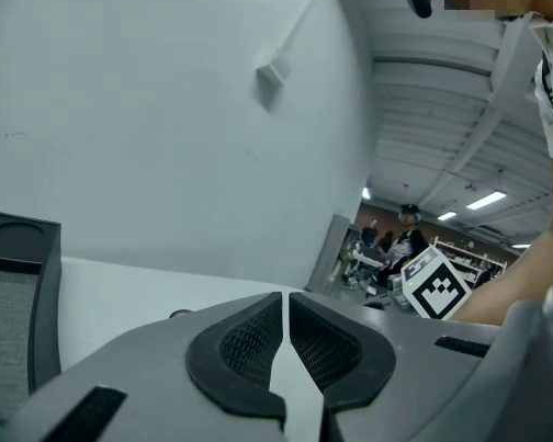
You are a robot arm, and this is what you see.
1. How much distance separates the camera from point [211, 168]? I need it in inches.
Roughly 15.2 in.
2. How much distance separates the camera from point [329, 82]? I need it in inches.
Roughly 25.4 in.
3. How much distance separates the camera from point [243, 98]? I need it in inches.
Roughly 14.6 in.
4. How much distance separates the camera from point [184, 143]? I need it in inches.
Roughly 12.3 in.
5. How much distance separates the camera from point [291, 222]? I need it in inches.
Roughly 30.9 in.
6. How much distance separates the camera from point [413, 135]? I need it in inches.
Roughly 73.5 in.
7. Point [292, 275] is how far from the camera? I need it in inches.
40.0 in, roughly.
